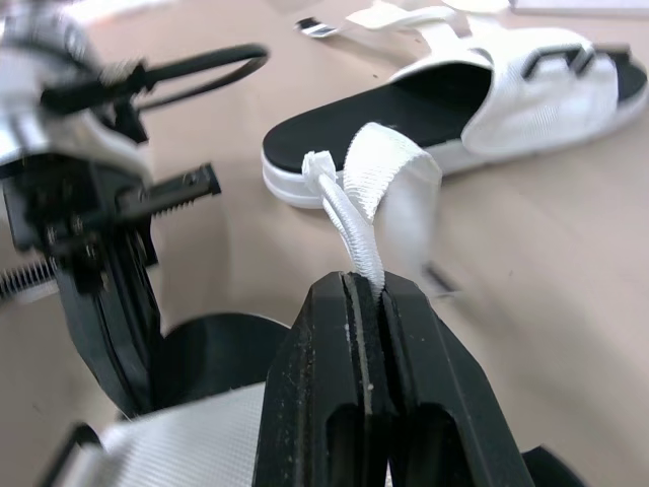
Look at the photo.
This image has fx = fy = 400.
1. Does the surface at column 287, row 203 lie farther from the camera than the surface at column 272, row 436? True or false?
True.
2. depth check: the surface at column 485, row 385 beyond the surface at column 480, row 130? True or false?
False.
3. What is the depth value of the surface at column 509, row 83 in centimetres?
Roughly 19.7 cm.
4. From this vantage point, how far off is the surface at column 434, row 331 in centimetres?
Roughly 6.6 cm.
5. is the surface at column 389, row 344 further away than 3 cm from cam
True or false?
True.
